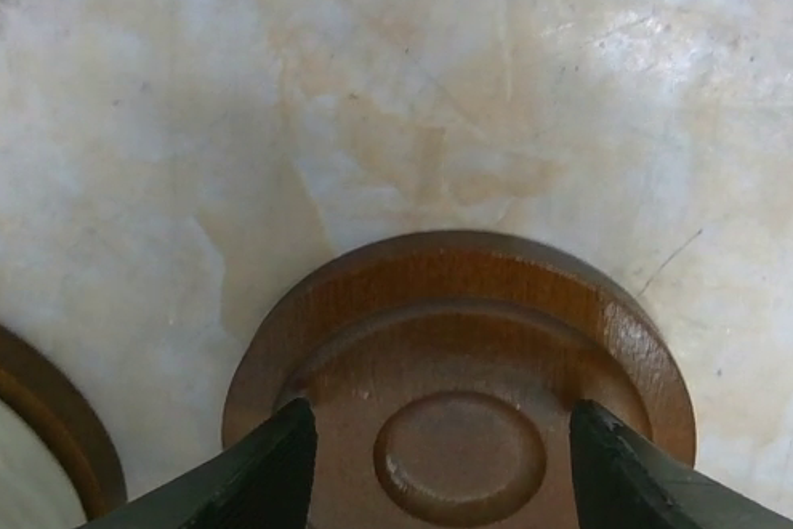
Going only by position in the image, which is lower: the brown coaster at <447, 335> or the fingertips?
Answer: the fingertips
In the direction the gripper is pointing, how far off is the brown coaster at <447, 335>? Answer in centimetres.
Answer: 1.2
